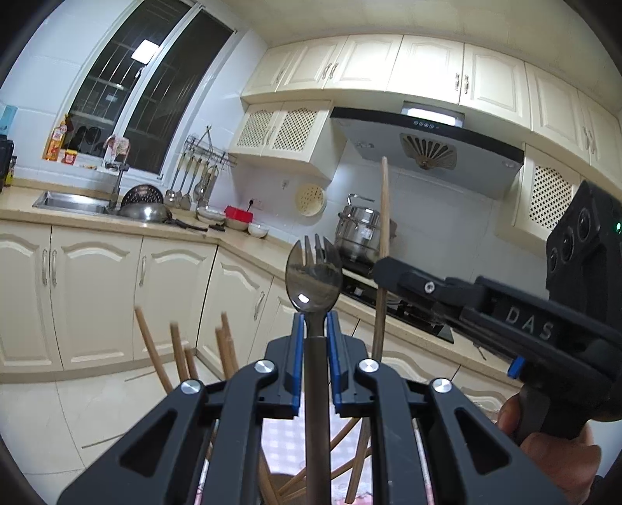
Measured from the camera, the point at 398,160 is 124.0 centimetres away.
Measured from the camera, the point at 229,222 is 164.6 centimetres away.
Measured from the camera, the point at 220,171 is 163.4 centimetres away.
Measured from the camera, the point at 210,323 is 121.2 centimetres away.
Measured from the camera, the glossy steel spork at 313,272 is 14.3 centimetres away.
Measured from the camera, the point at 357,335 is 82.1 centimetres away.
